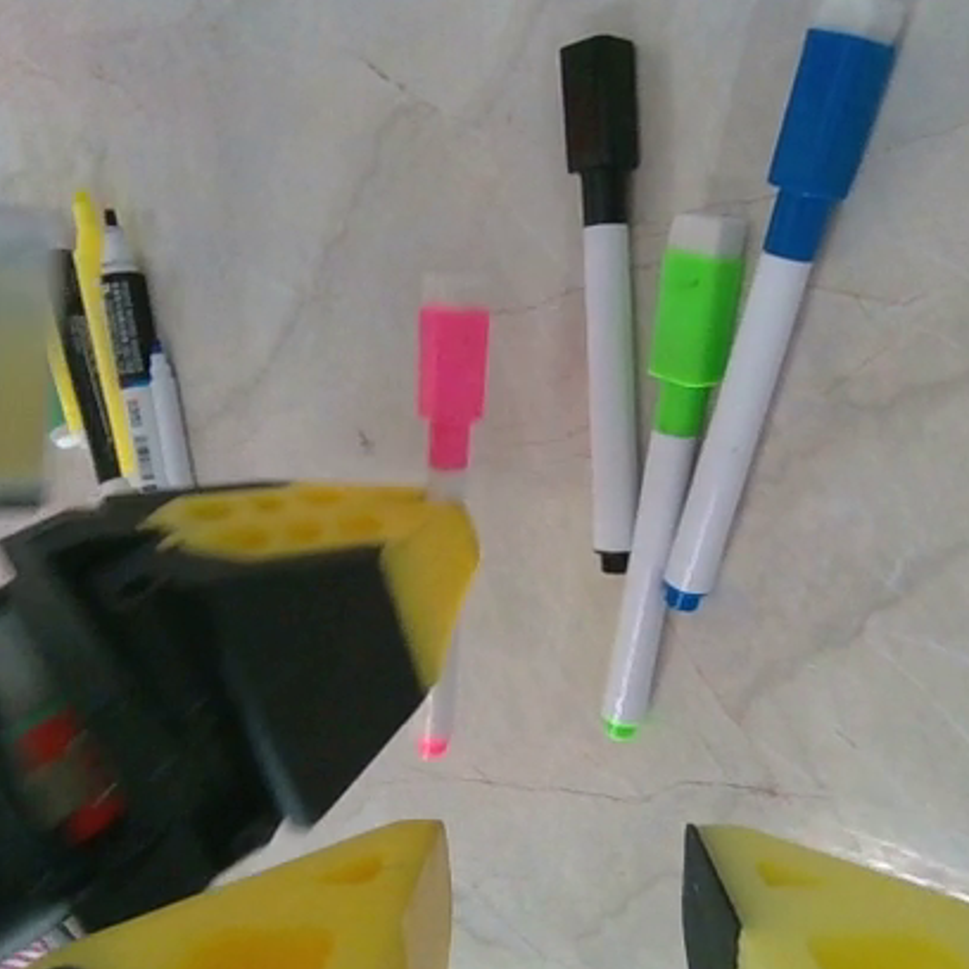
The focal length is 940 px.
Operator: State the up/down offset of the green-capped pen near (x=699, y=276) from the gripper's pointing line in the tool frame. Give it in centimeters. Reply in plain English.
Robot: About 3.7cm up.
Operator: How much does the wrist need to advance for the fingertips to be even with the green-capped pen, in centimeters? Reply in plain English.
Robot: It's 10.4cm.
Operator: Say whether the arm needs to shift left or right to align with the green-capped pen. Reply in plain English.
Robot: Right for the green-capped pen.
